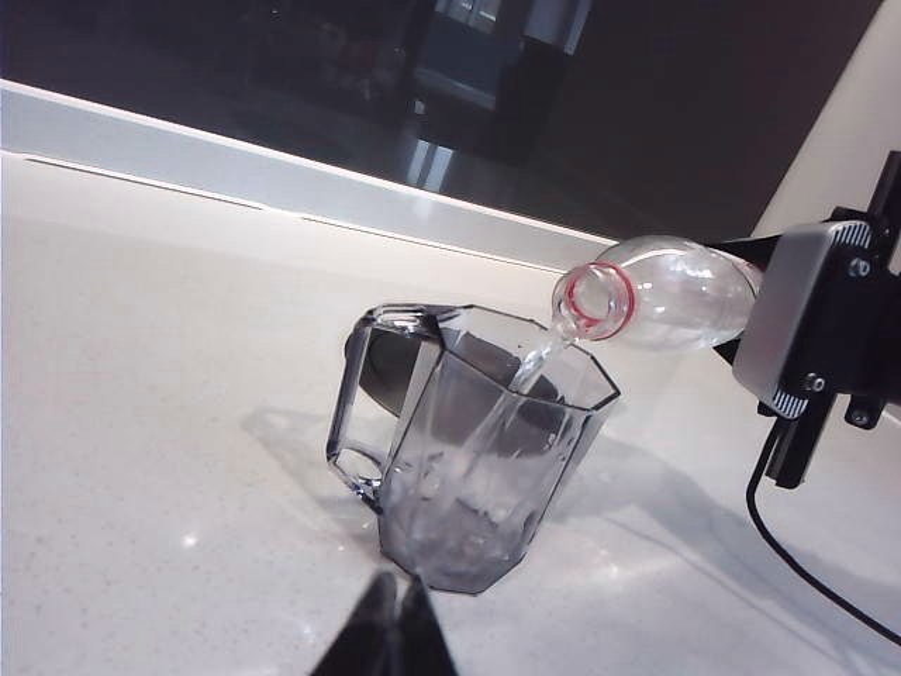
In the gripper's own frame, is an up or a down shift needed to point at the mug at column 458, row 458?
down
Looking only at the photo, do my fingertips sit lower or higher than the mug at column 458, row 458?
lower
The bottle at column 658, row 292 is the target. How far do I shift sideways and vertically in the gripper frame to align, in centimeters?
right: 9.2 cm and down: 3.7 cm
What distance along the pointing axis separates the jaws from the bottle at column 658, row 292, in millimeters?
around 189 mm
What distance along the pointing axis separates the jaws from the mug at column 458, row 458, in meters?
around 0.127 m
